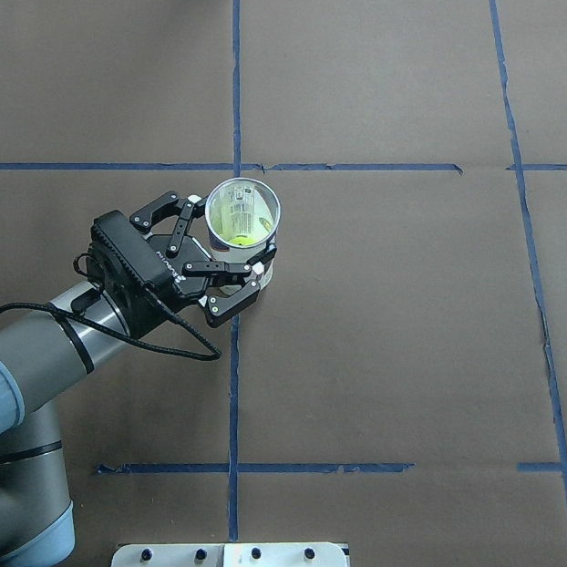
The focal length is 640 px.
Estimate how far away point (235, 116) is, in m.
0.928
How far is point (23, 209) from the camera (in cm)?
86.7
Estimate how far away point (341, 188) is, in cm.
88.8
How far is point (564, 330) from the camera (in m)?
0.818
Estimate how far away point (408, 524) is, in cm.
73.5
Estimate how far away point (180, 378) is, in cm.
79.3
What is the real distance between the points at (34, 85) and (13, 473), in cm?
57.2
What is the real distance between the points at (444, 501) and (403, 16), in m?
0.697
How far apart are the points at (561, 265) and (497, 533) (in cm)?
35.2
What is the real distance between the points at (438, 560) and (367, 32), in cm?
73.2
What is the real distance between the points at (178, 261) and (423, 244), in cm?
38.3
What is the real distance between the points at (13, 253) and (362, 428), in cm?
50.6
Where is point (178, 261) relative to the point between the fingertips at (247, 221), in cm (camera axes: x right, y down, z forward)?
-6.8, 4.1, -5.0
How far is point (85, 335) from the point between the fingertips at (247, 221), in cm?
21.4
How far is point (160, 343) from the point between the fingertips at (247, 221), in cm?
23.4
